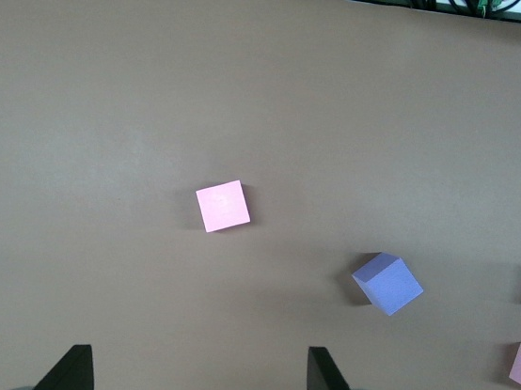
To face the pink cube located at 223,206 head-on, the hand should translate 0.010 m right and 0.064 m up.
